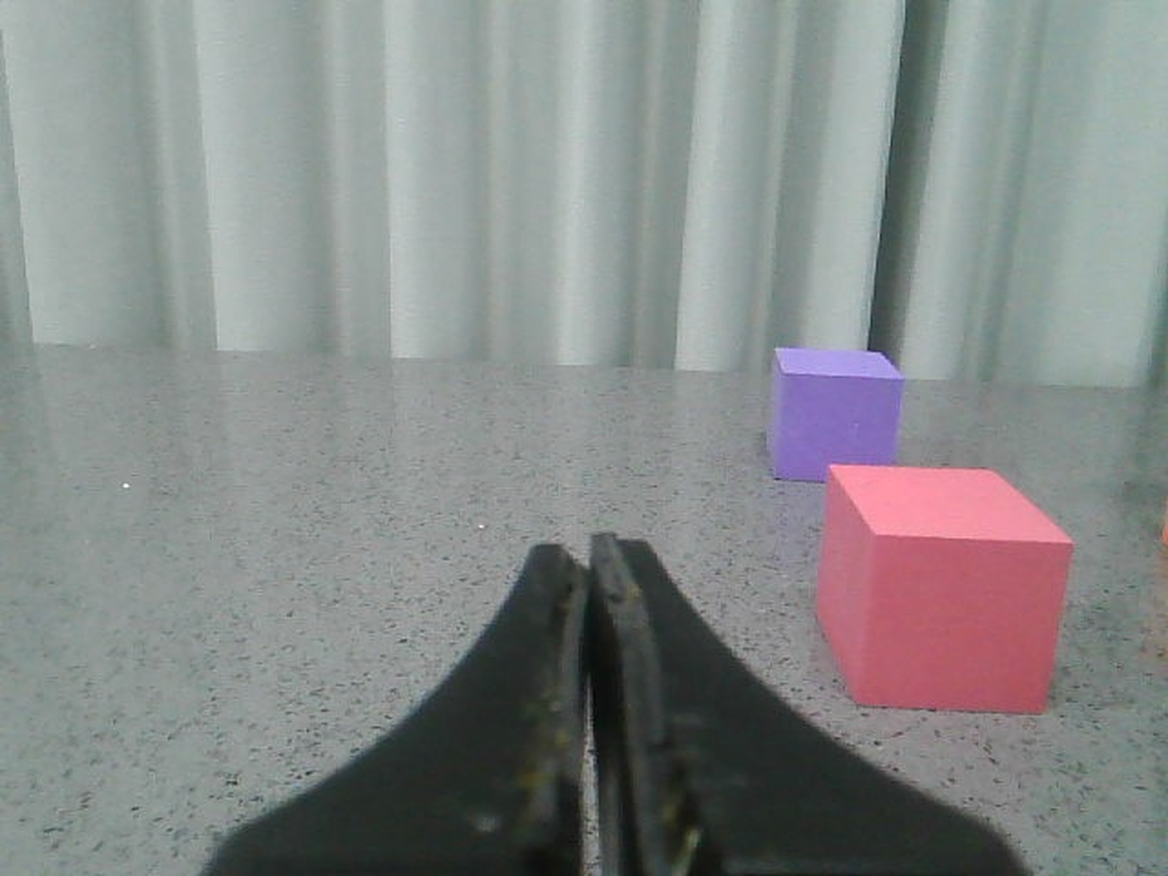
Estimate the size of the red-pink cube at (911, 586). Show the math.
Real span ~ 8.3 cm
Opposite edges: (818, 583), (1064, 593)
Span in the image = sqrt((1064 - 818)**2 + (593 - 583)**2) = 246 px
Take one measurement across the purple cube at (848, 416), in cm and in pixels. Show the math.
Real span ~ 6.5 cm
Opposite edges: (771, 413), (899, 418)
Span in the image = sqrt((899 - 771)**2 + (418 - 413)**2) = 128 px
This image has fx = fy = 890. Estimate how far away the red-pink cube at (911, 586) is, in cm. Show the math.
Depth = focal length * real span / span in the image = 890 * 8.3 / 246 = 30.0 cm
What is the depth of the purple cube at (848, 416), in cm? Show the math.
Depth = focal length * real span / span in the image = 890 * 6.5 / 128 = 45.2 cm
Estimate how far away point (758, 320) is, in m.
0.723
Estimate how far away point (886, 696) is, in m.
0.288
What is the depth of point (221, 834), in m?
0.231
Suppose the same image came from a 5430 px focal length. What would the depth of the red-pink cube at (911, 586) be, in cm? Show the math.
Depth = focal length * real span / span in the image = 5430 * 8.3 / 246 = 183.2 cm
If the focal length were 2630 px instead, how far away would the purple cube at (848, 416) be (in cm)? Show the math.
Depth = focal length * real span / span in the image = 2630 * 6.5 / 128 = 133.6 cm
